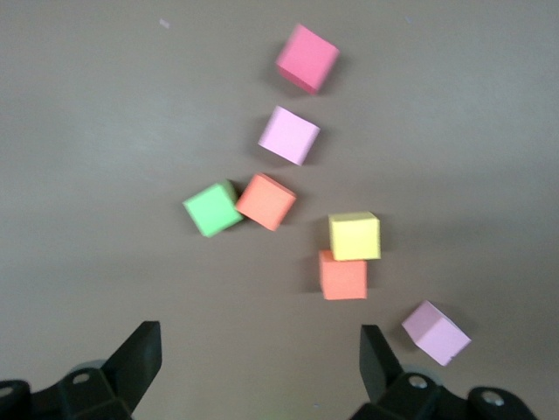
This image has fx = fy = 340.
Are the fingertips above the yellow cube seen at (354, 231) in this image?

no

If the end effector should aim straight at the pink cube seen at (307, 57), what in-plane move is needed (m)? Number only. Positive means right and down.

0.044, -0.245

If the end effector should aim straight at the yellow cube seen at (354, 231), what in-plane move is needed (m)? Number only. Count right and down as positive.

0.113, -0.008

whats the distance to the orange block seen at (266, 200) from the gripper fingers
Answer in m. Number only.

0.333

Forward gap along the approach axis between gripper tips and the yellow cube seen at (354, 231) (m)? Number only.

0.326

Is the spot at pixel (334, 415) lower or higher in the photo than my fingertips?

lower

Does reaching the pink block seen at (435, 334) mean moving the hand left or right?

right

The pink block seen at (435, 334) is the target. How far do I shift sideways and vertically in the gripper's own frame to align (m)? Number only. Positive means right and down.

0.241, 0.150

